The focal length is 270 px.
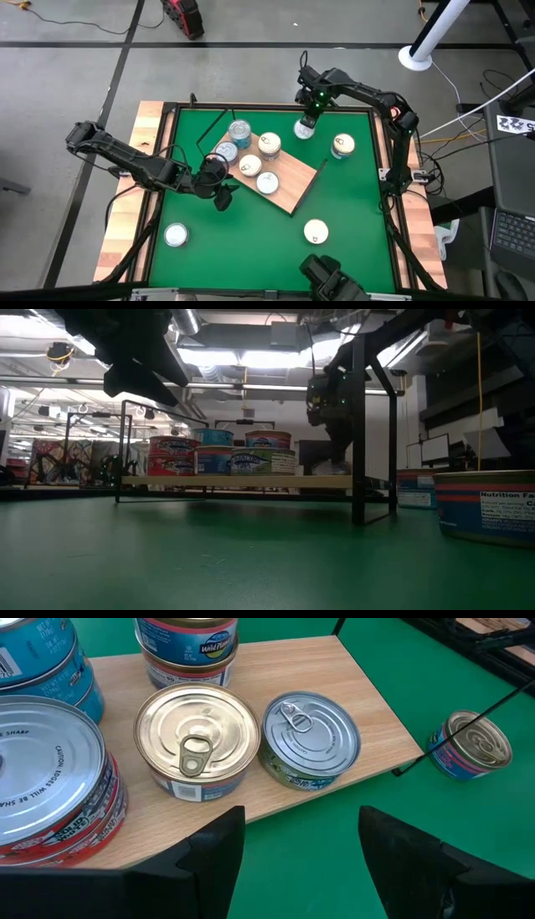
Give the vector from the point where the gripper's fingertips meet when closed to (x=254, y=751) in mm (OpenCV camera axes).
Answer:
(-21, -33, 85)

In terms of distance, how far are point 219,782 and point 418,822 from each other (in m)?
0.24

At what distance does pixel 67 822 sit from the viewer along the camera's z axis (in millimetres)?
130

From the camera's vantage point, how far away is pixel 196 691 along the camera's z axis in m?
0.20

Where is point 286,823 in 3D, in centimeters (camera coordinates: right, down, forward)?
(1.6, 5.2, 26.8)

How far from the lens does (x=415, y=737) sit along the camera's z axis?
0.37 meters

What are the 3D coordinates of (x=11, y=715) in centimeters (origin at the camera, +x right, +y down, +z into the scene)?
(-13.8, -3.0, 14.3)

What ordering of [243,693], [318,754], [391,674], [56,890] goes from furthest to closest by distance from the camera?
[391,674] > [243,693] > [318,754] > [56,890]

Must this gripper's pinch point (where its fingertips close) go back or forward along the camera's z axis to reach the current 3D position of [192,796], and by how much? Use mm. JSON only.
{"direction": "forward", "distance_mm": 87}

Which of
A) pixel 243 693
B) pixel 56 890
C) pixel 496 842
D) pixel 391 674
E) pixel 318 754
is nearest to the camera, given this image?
pixel 56 890

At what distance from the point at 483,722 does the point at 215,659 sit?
1.127ft

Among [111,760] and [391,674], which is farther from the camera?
[391,674]

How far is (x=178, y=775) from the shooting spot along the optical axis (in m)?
0.17

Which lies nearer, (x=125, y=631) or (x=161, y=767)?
(x=161, y=767)

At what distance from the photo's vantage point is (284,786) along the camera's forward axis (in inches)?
9.24

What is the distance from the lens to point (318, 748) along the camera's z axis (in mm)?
224

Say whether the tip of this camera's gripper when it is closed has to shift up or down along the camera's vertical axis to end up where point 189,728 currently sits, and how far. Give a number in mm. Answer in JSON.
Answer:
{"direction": "up", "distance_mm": 49}

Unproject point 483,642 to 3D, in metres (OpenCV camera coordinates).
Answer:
(0.381, -0.230, 0.477)

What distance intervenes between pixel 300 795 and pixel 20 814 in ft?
0.59

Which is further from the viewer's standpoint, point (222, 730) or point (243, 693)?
point (243, 693)

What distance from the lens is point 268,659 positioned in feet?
1.00

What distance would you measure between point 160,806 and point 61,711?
8.6 cm

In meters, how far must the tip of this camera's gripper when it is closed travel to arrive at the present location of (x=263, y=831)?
0.15

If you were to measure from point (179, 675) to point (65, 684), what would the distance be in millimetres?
78

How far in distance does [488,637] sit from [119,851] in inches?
25.21

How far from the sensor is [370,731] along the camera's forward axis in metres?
0.29

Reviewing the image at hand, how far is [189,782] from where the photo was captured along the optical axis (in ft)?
0.57
